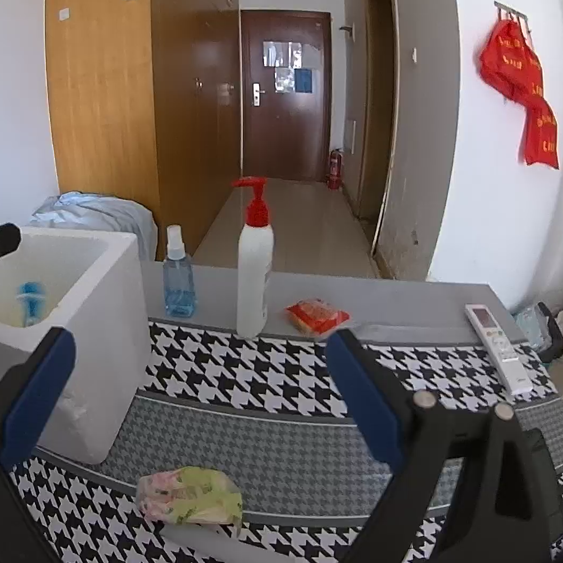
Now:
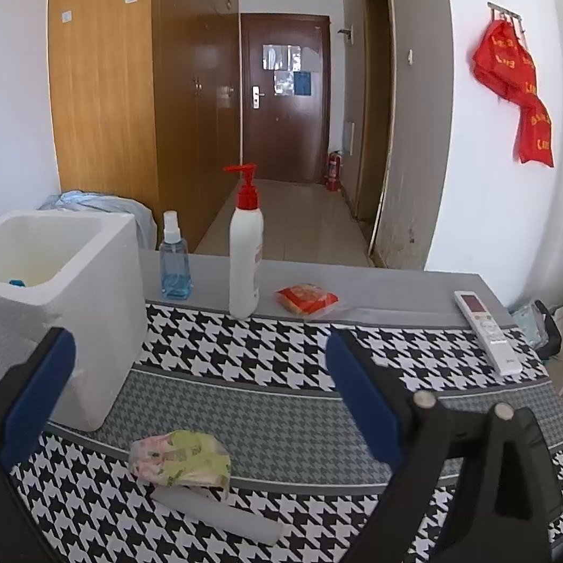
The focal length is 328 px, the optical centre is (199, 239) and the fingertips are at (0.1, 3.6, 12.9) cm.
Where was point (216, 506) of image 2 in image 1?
[227, 541]
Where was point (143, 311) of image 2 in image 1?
[146, 331]
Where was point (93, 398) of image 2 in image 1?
[96, 430]
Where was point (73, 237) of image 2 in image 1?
[76, 257]
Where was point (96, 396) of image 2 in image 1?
[99, 427]
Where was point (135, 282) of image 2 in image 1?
[138, 305]
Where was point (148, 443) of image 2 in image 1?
[156, 479]
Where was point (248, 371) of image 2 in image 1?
[257, 397]
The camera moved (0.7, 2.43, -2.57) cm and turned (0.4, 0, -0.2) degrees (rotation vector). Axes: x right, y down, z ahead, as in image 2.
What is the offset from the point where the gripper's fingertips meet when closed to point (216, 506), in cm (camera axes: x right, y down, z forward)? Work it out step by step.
In image 1: (227, 541)
Lens distortion: too large to triangulate
Depth: about 19.2 cm
Right of the camera: about 1.3 cm
Down from the camera: about 20.8 cm
From the fingertips = (right, down, depth) - fingertips = (1.3, 20.8, 19.2) - (0.1, 3.6, 12.9) = (1.2, 17.2, 6.3) cm
If I closed now, would that point be between the fingertips? no
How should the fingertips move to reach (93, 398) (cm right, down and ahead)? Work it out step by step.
In image 1: (96, 430)
Lens distortion: too large to triangulate
Depth: about 25.7 cm
Right of the camera: about -9.5 cm
Down from the camera: about 14.2 cm
From the fingertips = (right, down, depth) - fingertips = (-9.5, 14.2, 25.7) - (0.1, 3.6, 12.9) = (-9.6, 10.6, 12.8) cm
If I closed now, would that point be between the fingertips? no
